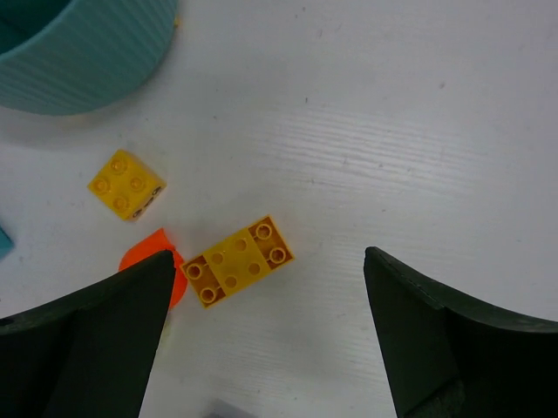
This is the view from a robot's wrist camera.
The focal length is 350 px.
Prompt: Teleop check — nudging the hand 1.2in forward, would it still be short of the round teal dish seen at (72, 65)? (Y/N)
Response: Y.

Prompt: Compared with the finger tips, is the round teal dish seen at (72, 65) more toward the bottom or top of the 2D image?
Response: Top.

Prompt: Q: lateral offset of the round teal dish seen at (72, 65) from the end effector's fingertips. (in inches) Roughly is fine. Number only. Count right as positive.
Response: -3

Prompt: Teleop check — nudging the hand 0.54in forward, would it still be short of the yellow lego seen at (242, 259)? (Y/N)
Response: Y.

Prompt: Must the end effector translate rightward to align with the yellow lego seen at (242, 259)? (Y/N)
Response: N.

